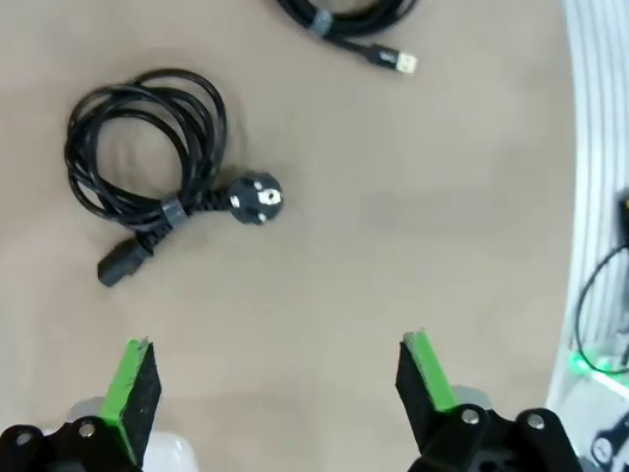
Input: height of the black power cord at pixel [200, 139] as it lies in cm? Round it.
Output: Approximately 3 cm.
